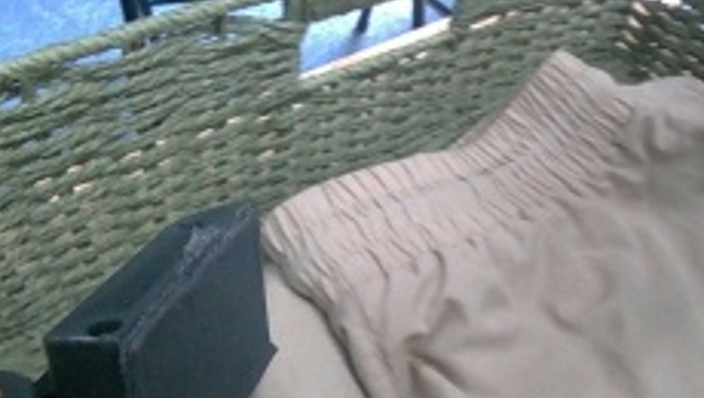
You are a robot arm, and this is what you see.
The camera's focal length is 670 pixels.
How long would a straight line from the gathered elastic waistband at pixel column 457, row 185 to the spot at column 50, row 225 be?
Around 0.151 meters.
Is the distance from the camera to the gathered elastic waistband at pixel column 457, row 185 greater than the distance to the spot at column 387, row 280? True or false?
true
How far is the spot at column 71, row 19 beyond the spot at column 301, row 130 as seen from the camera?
The gap is 1.174 meters.
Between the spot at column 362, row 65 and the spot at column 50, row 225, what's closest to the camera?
The spot at column 50, row 225 is the nearer one.
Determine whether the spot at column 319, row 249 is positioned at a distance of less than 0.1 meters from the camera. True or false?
false
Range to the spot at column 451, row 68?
I'd estimate 0.320 meters.
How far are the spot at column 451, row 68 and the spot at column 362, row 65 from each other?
It's about 0.056 meters.
